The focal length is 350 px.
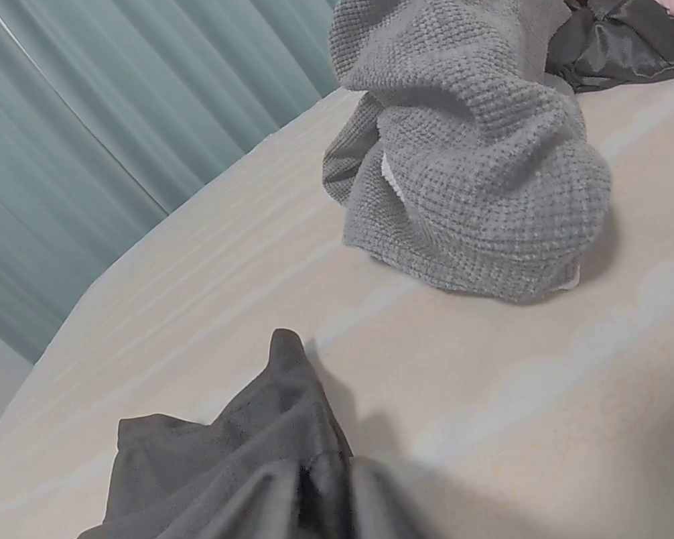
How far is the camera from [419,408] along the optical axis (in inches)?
4.33

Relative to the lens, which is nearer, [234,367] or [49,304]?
[234,367]

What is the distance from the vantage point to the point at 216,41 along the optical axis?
1.071 meters

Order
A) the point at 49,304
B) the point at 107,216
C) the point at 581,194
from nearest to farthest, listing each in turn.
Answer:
the point at 581,194, the point at 107,216, the point at 49,304

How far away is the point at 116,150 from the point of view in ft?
4.007

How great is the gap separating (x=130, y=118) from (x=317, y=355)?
143.3cm

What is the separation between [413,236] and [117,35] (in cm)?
146.9

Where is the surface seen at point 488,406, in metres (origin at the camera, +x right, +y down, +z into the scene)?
(0.047, 0.041, 0.097)

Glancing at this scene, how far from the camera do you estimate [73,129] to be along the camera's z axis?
1.142 metres

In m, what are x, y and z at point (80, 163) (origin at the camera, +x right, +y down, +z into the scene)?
(-1.086, -0.464, 1.222)

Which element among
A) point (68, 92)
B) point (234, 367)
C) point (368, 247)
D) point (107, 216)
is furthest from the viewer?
point (107, 216)

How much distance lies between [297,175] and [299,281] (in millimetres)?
237

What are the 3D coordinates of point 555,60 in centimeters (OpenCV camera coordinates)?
(14.5, -13.8, 18.9)

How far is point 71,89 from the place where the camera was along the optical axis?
1060mm

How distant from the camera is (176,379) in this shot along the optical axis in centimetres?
21.6

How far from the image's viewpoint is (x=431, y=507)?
0.274 feet

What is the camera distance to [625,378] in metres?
0.079

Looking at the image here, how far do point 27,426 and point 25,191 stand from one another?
1.434 metres

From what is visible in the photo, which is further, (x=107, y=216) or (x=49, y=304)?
(x=49, y=304)

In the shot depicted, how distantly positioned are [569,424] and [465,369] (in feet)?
0.125

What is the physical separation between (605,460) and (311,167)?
39.5 cm

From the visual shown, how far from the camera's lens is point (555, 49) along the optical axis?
18.7 centimetres

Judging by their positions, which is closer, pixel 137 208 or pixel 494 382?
pixel 494 382
